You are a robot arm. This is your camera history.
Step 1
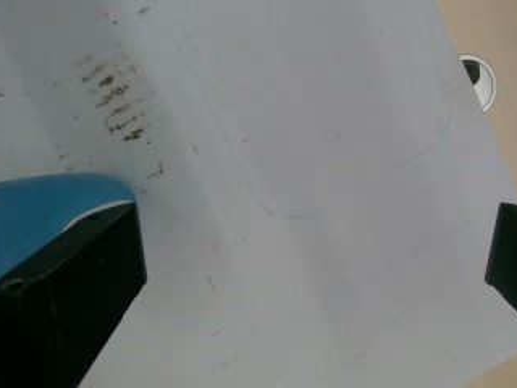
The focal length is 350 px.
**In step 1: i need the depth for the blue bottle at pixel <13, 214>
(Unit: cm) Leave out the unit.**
13.5

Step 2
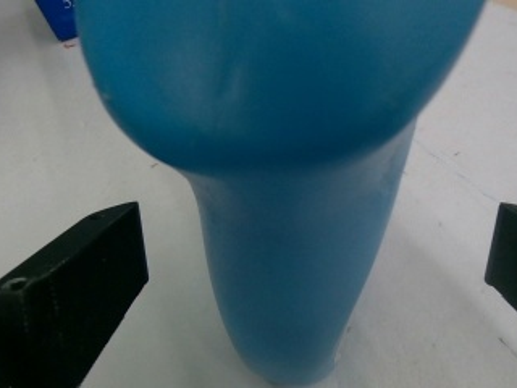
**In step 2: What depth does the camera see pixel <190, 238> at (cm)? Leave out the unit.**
19.5

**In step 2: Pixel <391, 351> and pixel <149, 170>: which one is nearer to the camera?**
pixel <391, 351>

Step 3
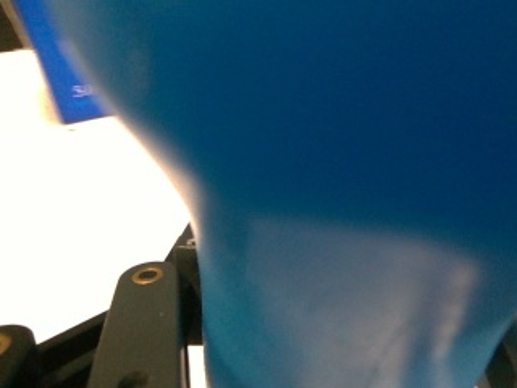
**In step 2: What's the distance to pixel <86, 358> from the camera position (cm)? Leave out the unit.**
7.2

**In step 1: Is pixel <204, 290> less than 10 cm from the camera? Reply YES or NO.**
NO

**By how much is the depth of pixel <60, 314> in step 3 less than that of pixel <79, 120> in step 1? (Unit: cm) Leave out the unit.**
8.1

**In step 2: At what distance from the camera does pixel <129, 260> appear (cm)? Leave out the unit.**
8.9

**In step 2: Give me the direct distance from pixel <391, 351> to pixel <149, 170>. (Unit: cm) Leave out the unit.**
17.2

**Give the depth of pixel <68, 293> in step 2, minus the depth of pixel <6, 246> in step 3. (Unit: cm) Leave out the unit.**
-16.0

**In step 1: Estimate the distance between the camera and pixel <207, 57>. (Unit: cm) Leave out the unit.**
27.5

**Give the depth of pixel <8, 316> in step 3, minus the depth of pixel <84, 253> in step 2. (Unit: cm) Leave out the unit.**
12.0

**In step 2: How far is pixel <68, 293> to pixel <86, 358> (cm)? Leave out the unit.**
1.5

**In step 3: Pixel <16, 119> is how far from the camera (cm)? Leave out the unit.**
34.7

